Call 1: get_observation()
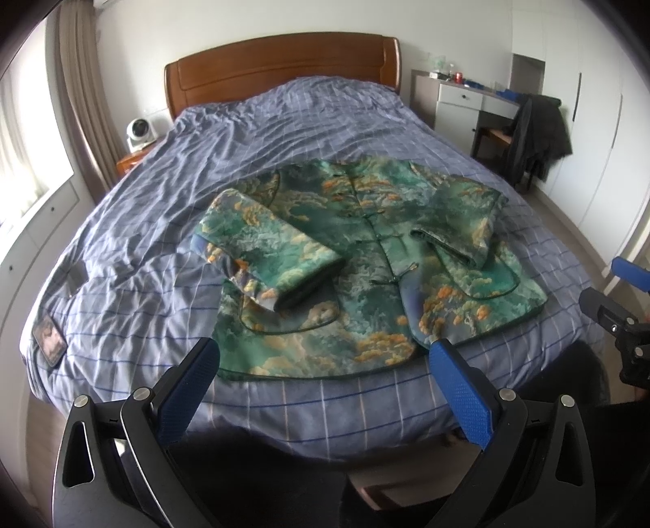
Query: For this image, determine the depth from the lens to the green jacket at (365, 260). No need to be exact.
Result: Around 40 cm
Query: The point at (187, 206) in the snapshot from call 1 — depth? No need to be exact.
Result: Around 56 cm
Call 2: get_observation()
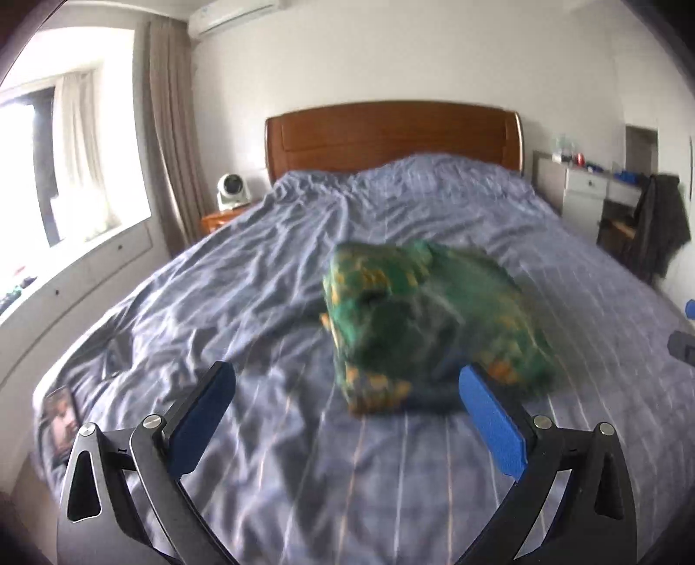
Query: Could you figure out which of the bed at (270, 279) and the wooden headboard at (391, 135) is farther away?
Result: The wooden headboard
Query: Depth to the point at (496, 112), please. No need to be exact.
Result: Around 132 cm
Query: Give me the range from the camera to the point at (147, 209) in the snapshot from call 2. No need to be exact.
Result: Around 159 cm
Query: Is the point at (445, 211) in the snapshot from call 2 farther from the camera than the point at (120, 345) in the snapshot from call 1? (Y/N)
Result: Y
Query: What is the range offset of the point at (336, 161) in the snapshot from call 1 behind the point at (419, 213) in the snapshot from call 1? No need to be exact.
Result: Around 23 cm
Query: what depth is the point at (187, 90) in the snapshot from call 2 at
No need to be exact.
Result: Around 150 cm
